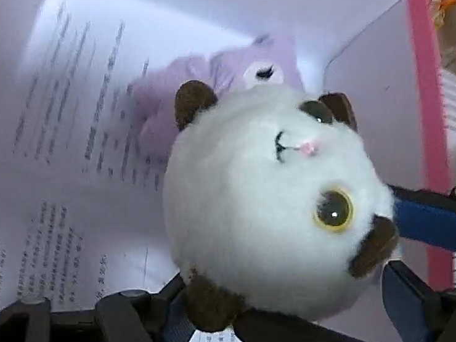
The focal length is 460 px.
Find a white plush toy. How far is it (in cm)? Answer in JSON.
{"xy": [278, 207], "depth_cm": 10.8}
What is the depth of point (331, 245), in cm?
11.0
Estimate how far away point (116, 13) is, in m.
0.260
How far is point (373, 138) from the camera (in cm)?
26.3
